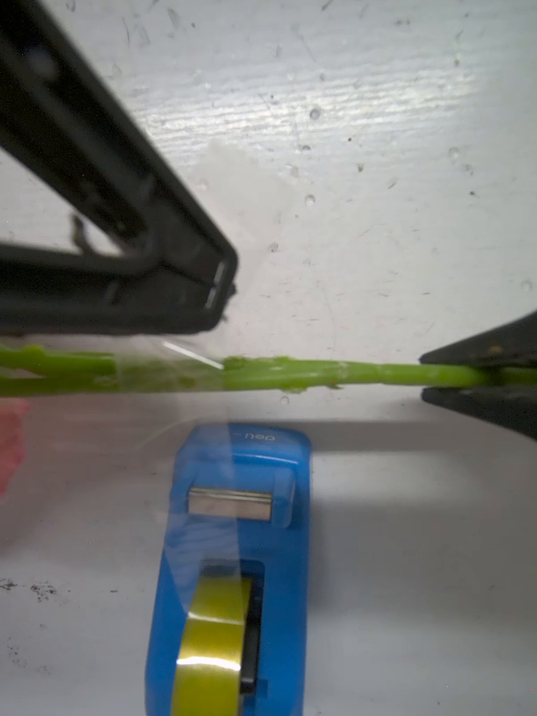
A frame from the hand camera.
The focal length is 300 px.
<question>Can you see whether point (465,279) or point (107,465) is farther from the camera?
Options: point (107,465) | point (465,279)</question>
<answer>point (107,465)</answer>
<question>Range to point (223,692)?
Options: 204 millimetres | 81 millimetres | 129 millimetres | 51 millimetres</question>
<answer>81 millimetres</answer>
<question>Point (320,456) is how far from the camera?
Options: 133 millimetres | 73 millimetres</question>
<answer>133 millimetres</answer>
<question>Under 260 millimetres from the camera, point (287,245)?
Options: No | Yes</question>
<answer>Yes</answer>
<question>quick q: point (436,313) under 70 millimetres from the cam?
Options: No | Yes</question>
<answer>No</answer>
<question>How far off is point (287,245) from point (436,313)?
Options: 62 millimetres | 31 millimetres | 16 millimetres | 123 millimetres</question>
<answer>62 millimetres</answer>
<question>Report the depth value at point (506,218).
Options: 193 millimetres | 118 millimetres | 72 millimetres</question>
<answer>118 millimetres</answer>
